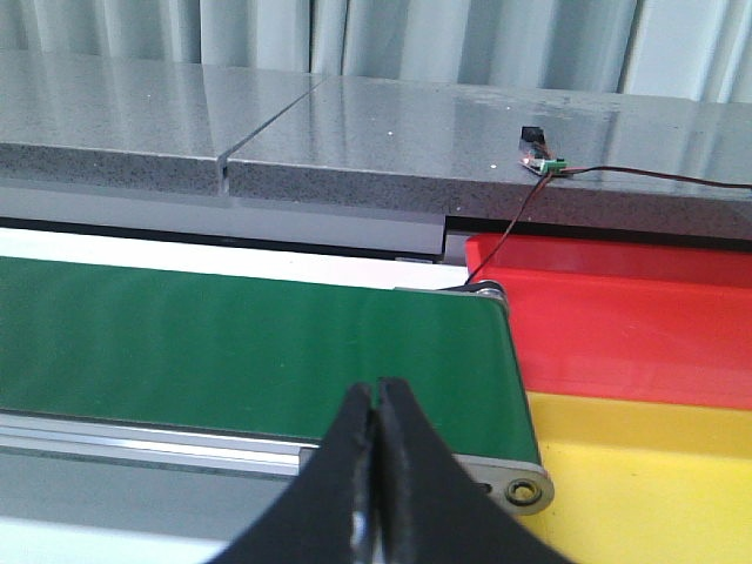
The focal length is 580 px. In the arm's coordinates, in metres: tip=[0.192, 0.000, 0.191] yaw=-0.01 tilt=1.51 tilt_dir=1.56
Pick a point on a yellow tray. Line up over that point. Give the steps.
Yellow tray: pixel (657, 482)
Where the gripper would land: below the image
Offset right in the image ≈ 0.166 m
Offset up in the image ≈ 0.171 m
Image right, in the arm's axes = (cos(yaw), sin(yaw)) = (cos(-0.01), sin(-0.01)) = (1.000, -0.010)
Image up, in the arm's axes = (-sin(yaw), cos(yaw)) = (0.010, 1.000)
Move = offset right × image right + offset up × image up = 0.166 × (1.000, -0.010) + 0.171 × (0.010, 1.000) = (0.168, 0.169) m
Target = tip + move = (0.192, 0.000) + (0.168, 0.169) = (0.360, 0.169) m
Length of the move = √(0.168² + 0.169²) = 0.238 m
Lined up before the move (within 0.02 m)? 0.238 ≥ 0.02, so no
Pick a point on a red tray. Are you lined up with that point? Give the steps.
Red tray: pixel (635, 335)
Where the gripper would land: below the image
Offset right in the image ≈ 0.221 m
Offset up in the image ≈ 0.336 m
Image right, in the arm's axes = (cos(yaw), sin(yaw)) = (cos(-0.01), sin(-0.01)) = (1.000, -0.010)
Image up, in the arm's axes = (-sin(yaw), cos(yaw)) = (0.010, 1.000)
Move = offset right × image right + offset up × image up = 0.221 × (1.000, -0.010) + 0.336 × (0.010, 1.000) = (0.224, 0.334) m
Target = tip + move = (0.192, 0.000) + (0.224, 0.334) = (0.416, 0.334) m
Length of the move = √(0.224² + 0.334²) = 0.402 m
Lined up (within 0.02 m)? 0.402 ≥ 0.02, so no
